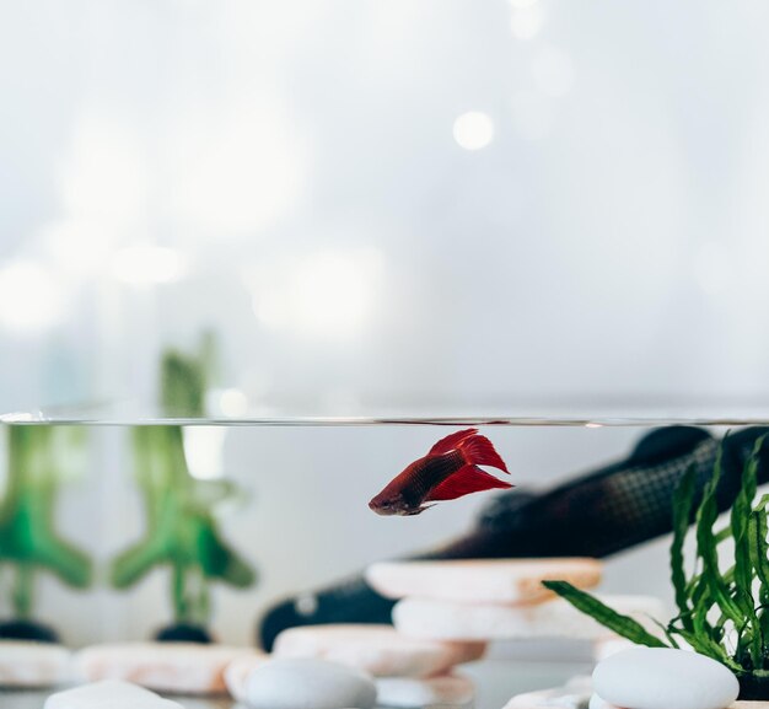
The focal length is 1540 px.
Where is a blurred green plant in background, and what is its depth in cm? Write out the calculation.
Location: (181, 500)
Edges: (173, 350), (186, 626)
Size in the image = √((186 − 173)² + (626 − 350)²) = 276 px
Actual size ≈ 15.0 cm
Distance from the camera = focal length × actual size ÷ size in the image = 1540 × 15.0 ÷ 276 = 83.7 cm
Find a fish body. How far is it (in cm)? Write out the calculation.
Location: (442, 476)
Edges: (371, 509), (495, 451)
Size in the image = √((495 − 371)² + (509 − 451)²) = 137 px
Actual size ≈ 4.4 cm
Distance from the camera = focal length × actual size ÷ size in the image = 1540 × 4.4 ÷ 137 = 49.5 cm
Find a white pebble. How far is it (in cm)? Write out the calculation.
Location: (514, 618)
Edges: (393, 621), (666, 613)
Size in the image = √((666 − 393)² + (621 − 613)²) = 273 px
Actual size ≈ 11.6 cm
Distance from the camera = focal length × actual size ÷ size in the image = 1540 × 11.6 ÷ 273 = 65.4 cm
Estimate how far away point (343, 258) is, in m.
0.827
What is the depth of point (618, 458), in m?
0.789
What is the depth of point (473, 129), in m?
0.820
